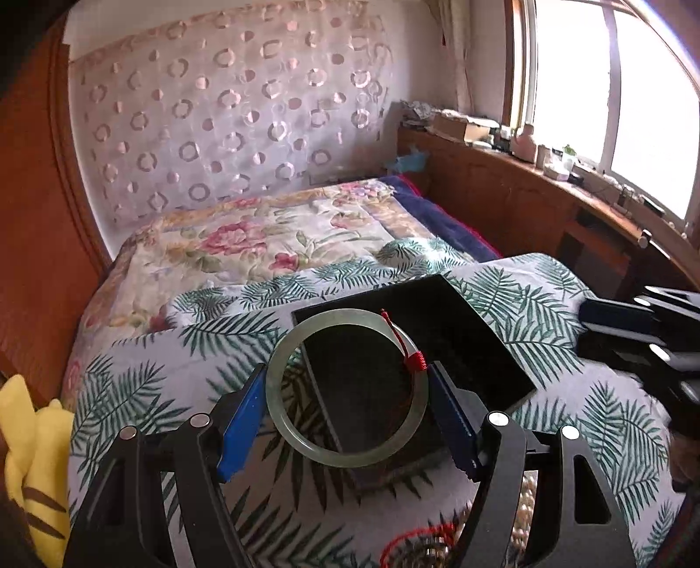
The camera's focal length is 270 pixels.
please estimate depth for the open black box seen at (460, 332)
(in centimetres) Use a full sentence. -> Measured from the camera, the open black box seen at (460, 332) is 20 centimetres away.
please estimate depth for the spot at pixel (573, 230)
(in centimetres) Use a full sentence. -> Measured from the camera, the spot at pixel (573, 230) is 88 centimetres away.
please estimate depth for the spot at pixel (447, 347)
(in centimetres) Use a full sentence. -> Measured from the camera, the spot at pixel (447, 347) is 21 centimetres away.
please estimate depth for the floral quilt seen at (263, 236)
(in centimetres) Use a full sentence. -> Measured from the camera, the floral quilt seen at (263, 236) is 95 centimetres away.
please estimate depth for the spot at pixel (413, 405)
(in centimetres) Use a full sentence. -> Measured from the camera, the spot at pixel (413, 405) is 11 centimetres away.
please estimate depth for the spot at pixel (263, 103)
(in centimetres) Use a full sentence. -> Measured from the camera, the spot at pixel (263, 103) is 140 centimetres away.
How far would I have to move to get from the floral quilt seen at (263, 236) to the spot at pixel (573, 230) in a straight line? (in centimetres) Use a full sentence. -> The distance separating the floral quilt seen at (263, 236) and the spot at pixel (573, 230) is roughly 135 centimetres.
Depth reading at the spot at pixel (176, 195)? (in centimetres) Use a full sentence. -> From the viewpoint of this photo, the spot at pixel (176, 195) is 154 centimetres away.
